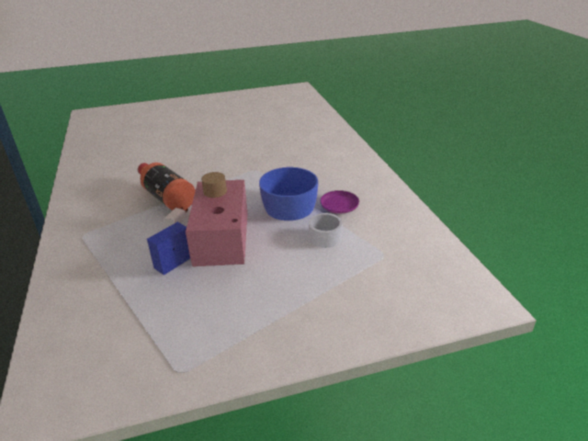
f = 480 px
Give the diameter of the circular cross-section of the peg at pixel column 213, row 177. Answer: 2 inches.
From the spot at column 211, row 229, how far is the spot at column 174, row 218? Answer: 7 inches.
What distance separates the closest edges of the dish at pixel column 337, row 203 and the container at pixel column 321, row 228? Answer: 2 inches.
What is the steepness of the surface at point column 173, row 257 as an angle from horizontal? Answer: 90°.
